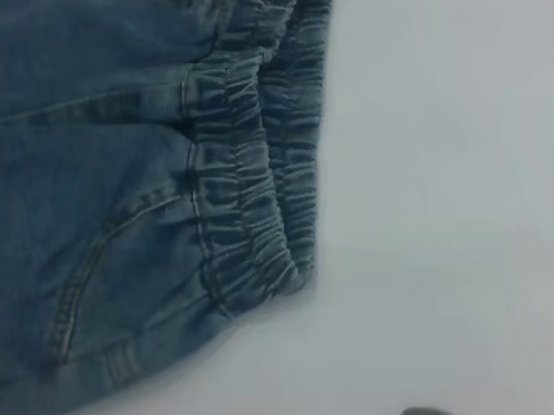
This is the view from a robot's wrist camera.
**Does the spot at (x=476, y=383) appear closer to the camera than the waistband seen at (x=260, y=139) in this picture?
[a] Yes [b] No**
a

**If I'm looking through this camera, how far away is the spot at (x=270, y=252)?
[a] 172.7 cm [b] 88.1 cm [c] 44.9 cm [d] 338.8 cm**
c

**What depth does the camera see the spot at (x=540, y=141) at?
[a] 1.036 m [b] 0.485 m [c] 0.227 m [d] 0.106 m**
b

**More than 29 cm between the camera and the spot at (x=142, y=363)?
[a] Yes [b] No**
a

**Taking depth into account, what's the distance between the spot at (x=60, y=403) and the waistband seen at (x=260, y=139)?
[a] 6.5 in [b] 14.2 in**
a

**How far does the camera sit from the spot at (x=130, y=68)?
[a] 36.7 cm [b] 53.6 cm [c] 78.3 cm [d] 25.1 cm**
b

